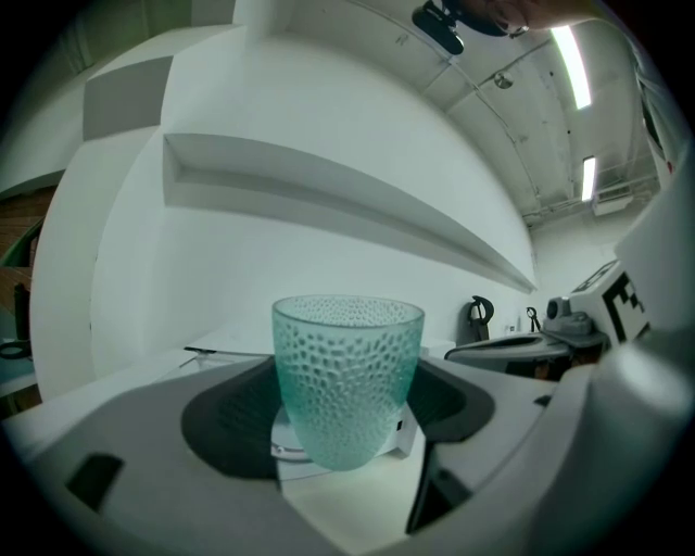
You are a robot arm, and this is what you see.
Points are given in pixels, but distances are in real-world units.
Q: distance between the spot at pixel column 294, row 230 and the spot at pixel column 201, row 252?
Around 0.288 m.
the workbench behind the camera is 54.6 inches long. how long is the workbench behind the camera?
the workbench behind the camera is 54.6 inches long.
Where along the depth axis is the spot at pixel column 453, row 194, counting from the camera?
0.689 m or so.
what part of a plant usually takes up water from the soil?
the roots
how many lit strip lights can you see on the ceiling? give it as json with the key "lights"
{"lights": 2}
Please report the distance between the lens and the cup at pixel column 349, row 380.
Approximately 0.051 m.
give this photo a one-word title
grasp
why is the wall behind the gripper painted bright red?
it isn't, it's white
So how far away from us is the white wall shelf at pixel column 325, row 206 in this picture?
That's 0.554 m.
